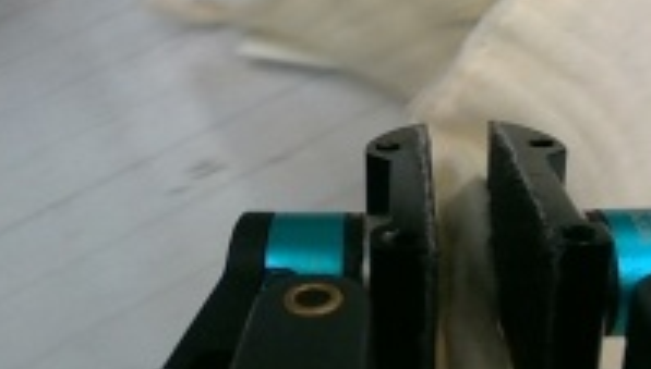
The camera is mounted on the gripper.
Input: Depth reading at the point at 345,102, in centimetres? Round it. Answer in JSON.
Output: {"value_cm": 21}
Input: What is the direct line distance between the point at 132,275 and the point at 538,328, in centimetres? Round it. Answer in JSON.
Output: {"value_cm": 13}
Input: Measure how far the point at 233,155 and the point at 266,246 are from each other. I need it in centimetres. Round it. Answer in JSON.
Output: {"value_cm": 12}
